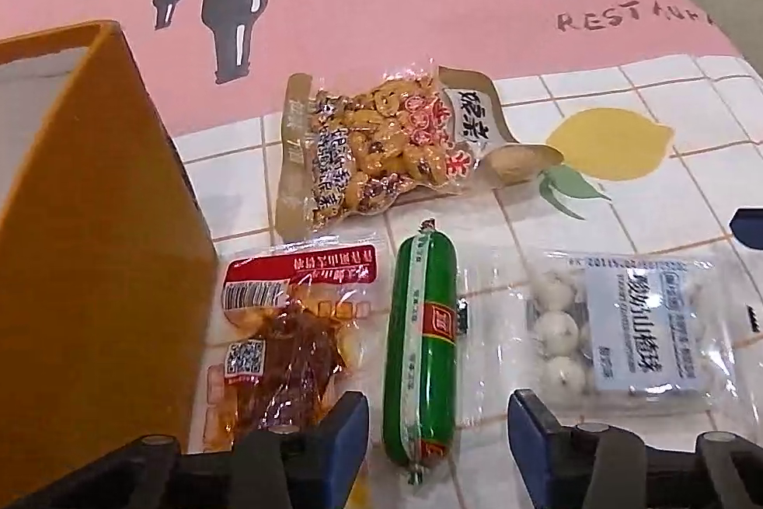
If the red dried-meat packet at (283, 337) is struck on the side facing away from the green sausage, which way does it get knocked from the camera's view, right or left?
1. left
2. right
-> 2
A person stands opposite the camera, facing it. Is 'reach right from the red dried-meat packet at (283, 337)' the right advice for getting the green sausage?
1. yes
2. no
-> 2
